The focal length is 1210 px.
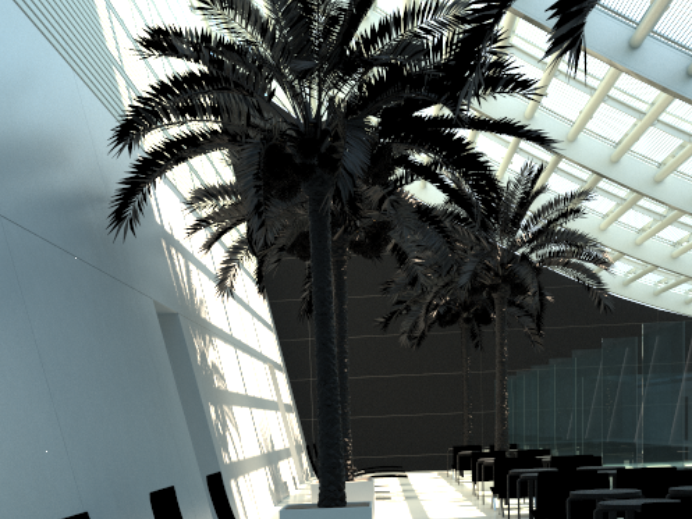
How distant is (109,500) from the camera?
1006 centimetres

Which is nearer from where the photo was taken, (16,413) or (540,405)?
(16,413)

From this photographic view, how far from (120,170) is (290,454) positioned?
1579 cm

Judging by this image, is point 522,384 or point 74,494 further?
point 522,384

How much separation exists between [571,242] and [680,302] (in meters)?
11.9

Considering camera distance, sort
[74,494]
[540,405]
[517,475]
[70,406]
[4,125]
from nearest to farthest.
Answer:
[74,494] → [70,406] → [4,125] → [517,475] → [540,405]

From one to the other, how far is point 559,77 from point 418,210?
208 inches

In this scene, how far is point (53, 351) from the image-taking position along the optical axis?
9778mm

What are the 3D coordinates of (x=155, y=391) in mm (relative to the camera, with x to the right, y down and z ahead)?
(-2165, 1453, 13851)

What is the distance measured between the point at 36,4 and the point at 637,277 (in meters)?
25.2

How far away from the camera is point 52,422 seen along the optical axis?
29.7 feet

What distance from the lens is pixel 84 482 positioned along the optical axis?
30.9 feet

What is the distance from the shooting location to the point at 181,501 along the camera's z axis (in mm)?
13439

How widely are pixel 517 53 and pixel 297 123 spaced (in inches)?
396

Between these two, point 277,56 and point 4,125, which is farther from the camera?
point 277,56

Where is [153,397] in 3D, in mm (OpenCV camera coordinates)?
(-2152, 1495, 13657)

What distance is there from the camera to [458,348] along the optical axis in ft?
125

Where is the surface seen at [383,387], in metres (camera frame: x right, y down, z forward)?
(1.18, 3.88, 38.07)

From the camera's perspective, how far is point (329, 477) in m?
13.4

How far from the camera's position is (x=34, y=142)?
11475mm

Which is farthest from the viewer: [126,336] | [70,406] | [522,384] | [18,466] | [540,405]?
[522,384]

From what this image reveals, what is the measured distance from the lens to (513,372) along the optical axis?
38033 millimetres

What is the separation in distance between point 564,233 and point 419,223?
8.57 metres
